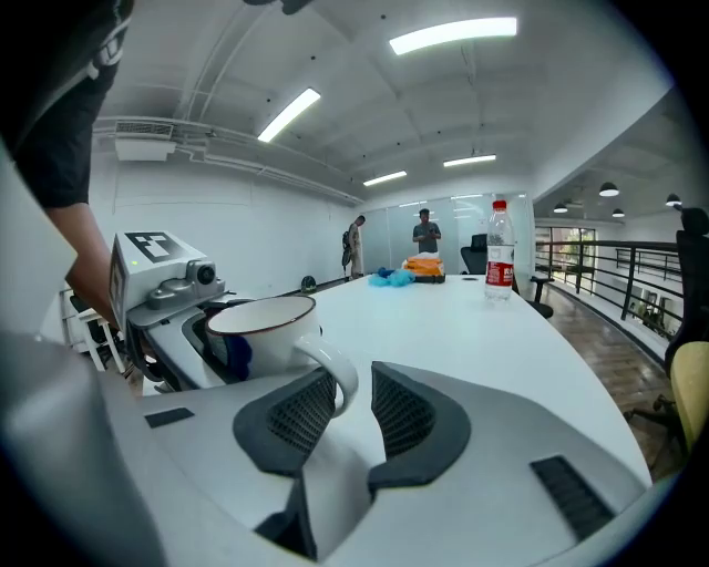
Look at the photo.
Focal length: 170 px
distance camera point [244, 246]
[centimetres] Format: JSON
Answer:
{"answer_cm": 312.0}
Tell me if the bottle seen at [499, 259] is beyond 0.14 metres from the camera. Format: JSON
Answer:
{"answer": true}
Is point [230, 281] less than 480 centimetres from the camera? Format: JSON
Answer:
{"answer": true}
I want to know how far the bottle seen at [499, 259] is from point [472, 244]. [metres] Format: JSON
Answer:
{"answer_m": 1.432}
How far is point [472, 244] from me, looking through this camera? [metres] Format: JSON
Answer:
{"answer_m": 1.401}
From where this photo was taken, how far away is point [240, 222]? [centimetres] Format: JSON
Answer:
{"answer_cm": 300.4}
